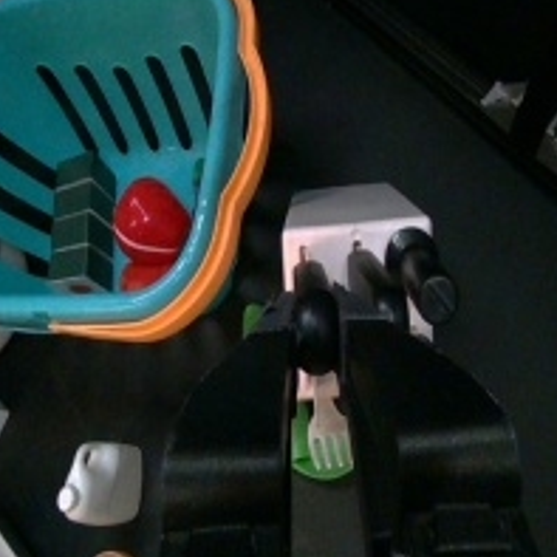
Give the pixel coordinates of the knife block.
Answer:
[329,244]

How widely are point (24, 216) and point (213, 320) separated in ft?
0.607

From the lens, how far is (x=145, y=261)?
0.349 metres

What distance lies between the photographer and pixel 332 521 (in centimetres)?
30.5

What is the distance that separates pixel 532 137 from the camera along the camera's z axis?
297 millimetres

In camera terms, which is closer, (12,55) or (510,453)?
(510,453)

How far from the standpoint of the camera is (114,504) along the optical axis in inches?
12.40

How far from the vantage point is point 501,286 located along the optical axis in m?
0.313

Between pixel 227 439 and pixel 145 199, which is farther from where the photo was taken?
pixel 145 199

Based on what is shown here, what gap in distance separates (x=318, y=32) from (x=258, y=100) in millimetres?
191

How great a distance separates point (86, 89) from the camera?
36.8 cm

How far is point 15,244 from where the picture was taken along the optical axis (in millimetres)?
382

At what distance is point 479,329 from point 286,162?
0.605 feet

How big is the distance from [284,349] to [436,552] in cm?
4.5

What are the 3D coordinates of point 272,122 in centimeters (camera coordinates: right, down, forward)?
(-0.5, -10.5, 39.7)

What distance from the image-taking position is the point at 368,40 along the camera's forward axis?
391 millimetres

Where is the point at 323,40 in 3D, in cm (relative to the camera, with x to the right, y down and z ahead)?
(4.2, -16.5, 40.4)

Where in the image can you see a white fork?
(326,414)

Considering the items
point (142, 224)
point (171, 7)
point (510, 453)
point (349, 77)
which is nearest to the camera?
point (510, 453)
